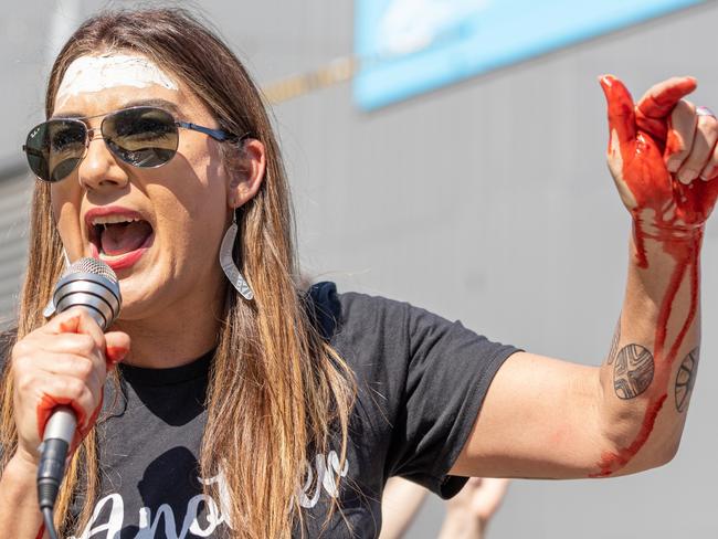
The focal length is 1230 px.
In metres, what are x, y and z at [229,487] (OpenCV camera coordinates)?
(-0.23, 0.39, 2.20)

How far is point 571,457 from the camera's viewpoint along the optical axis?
2.18 m

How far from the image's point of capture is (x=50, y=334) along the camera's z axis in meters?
1.76

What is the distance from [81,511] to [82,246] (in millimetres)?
498

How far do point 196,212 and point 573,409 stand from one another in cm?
81

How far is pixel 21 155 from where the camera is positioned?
327 inches

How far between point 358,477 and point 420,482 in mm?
193

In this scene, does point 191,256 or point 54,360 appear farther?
point 191,256

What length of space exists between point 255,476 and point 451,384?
0.40 meters

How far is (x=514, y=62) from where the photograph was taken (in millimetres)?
6016

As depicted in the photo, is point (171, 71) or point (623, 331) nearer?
point (623, 331)

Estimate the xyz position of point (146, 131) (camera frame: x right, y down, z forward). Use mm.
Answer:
(-401, -260, 2324)

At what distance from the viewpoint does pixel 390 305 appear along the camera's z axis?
7.95 ft

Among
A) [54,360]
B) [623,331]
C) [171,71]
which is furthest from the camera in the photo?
[171,71]

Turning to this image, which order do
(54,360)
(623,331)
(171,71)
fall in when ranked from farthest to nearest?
(171,71), (623,331), (54,360)

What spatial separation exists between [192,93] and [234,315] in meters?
0.45

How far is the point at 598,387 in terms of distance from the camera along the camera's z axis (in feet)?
7.02

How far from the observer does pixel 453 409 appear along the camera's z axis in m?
2.28

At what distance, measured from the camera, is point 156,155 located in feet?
7.65

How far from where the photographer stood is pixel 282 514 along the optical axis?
2.16 metres

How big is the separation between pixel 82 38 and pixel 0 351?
67 cm

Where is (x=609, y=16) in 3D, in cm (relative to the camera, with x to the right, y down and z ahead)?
(113, -115, 557)
